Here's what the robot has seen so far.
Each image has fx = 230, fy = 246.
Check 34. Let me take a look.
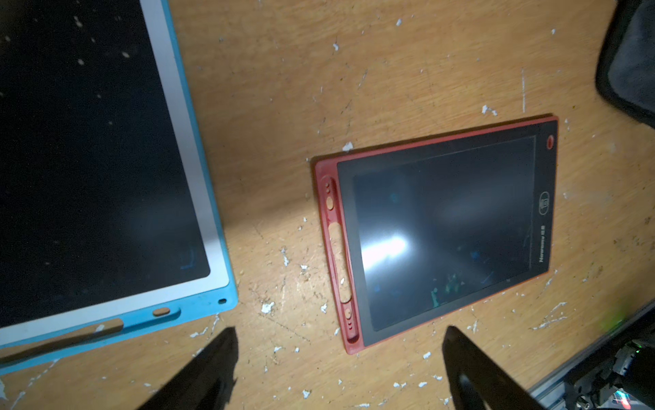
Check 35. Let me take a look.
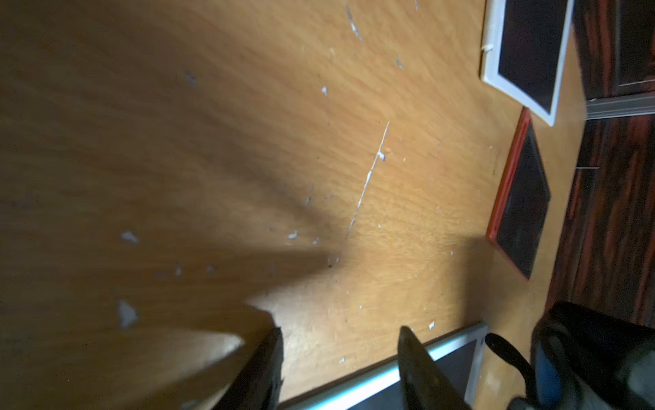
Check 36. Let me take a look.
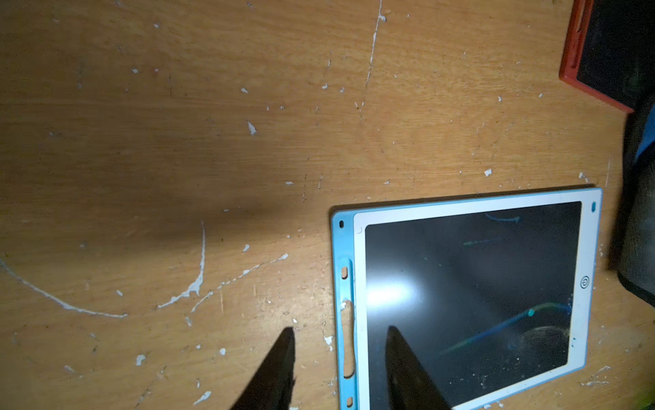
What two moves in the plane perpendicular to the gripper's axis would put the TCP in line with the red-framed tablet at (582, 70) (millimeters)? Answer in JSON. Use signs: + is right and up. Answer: {"right_mm": 225, "up_mm": 97}
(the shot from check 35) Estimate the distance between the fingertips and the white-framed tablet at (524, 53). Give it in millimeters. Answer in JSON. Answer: {"estimate_mm": 299}
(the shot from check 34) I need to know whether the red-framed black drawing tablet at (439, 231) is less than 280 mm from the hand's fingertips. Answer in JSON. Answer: {"estimate": true}
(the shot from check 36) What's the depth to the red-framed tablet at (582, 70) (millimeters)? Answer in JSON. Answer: {"estimate_mm": 207}
